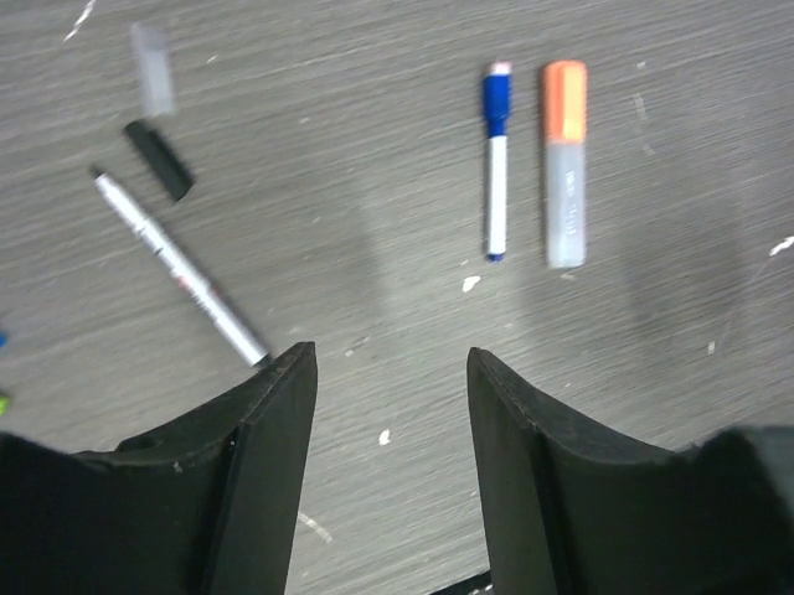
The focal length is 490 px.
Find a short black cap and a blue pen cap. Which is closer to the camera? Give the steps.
Short black cap: pixel (147, 141), depth ≈ 23.8 cm
Blue pen cap: pixel (500, 73), depth ≈ 26.6 cm
Comparison: 23.8 < 26.6
Closer: short black cap
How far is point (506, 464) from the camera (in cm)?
8.7
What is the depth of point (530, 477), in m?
0.072
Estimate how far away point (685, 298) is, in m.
0.325
